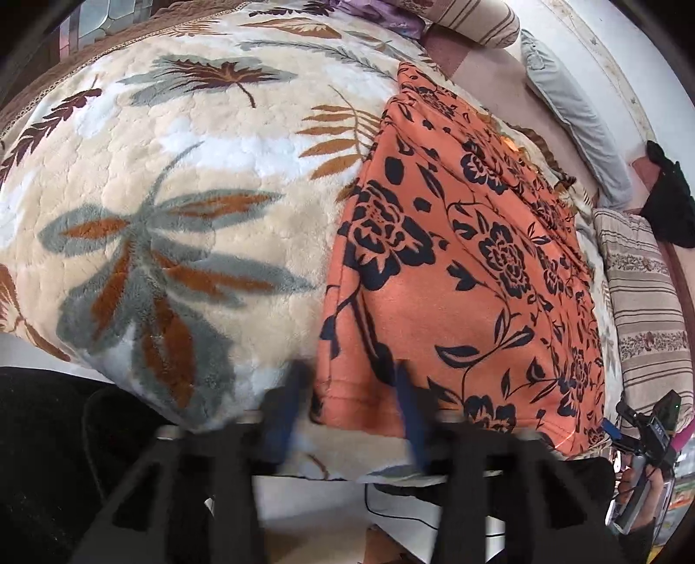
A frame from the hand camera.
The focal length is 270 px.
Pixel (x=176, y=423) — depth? 97 mm
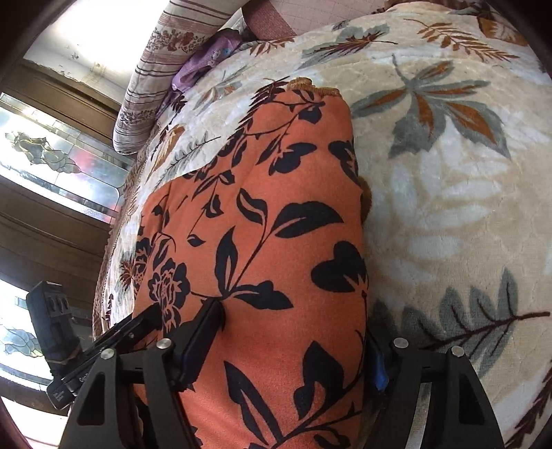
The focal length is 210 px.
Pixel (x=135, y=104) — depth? 381 mm
